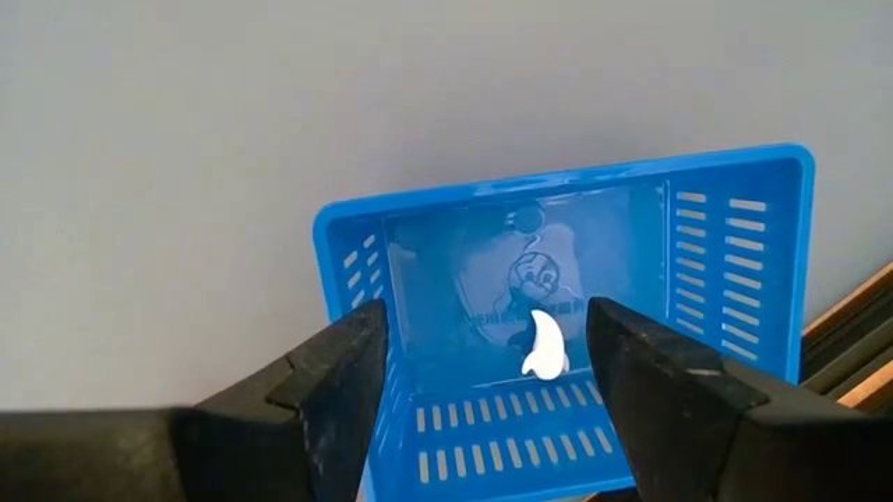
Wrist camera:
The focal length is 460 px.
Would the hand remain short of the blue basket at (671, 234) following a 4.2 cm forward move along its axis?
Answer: Yes.
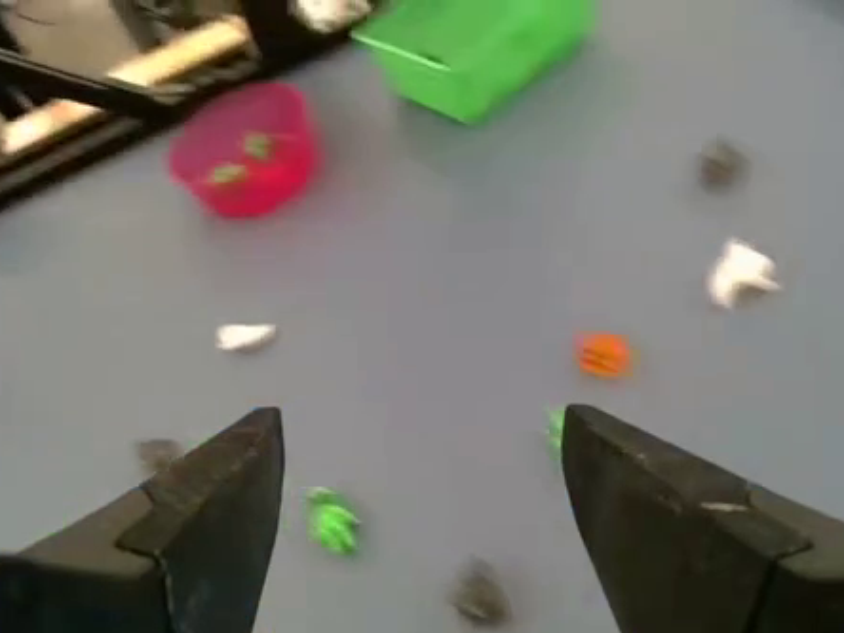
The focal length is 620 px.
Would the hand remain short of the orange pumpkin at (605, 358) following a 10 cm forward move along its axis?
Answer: Yes.
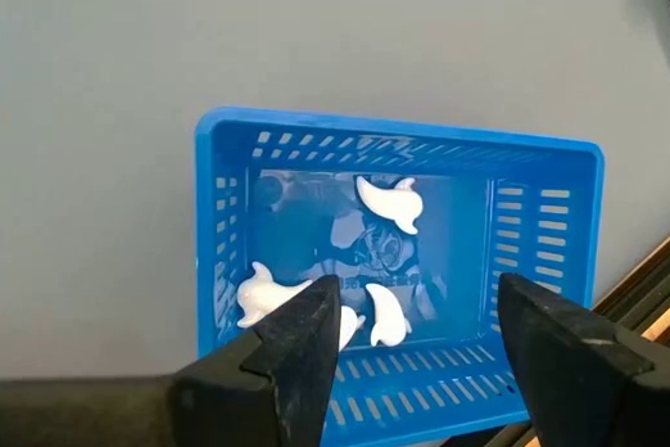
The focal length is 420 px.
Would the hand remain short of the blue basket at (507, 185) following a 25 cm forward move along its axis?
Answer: No.
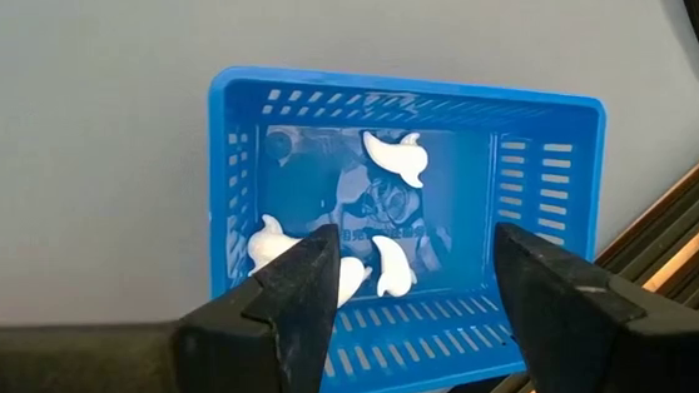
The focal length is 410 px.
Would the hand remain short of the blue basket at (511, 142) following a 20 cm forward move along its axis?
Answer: No.
